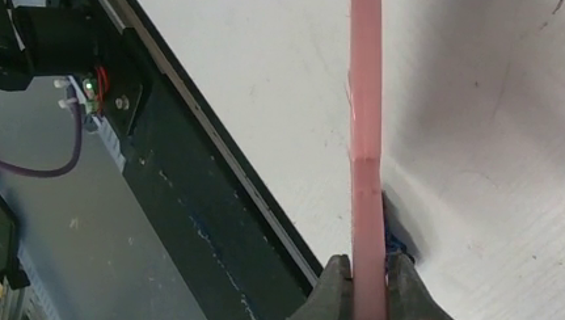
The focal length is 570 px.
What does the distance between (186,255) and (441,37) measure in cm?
32.7

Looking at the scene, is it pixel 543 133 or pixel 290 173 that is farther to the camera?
pixel 290 173

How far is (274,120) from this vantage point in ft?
1.346

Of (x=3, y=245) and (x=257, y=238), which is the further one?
(x=3, y=245)

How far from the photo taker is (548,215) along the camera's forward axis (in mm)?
260

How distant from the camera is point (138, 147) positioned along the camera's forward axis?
56.9 centimetres

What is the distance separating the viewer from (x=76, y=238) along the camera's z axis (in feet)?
2.388

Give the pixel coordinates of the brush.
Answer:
[366, 78]

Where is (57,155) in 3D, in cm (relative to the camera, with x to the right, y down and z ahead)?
(-26.4, -0.3, 73.1)

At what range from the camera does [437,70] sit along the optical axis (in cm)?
30.0

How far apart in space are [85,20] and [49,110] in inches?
7.41

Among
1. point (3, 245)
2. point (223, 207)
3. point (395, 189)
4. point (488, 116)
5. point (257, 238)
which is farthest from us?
point (3, 245)

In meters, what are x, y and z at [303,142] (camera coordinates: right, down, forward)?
(0.016, -0.012, 0.391)

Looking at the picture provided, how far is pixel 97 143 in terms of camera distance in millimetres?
637

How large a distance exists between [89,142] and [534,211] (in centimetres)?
50.8

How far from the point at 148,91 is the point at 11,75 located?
0.370 feet

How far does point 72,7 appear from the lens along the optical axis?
60.4 centimetres

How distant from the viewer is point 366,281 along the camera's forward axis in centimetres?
11.5
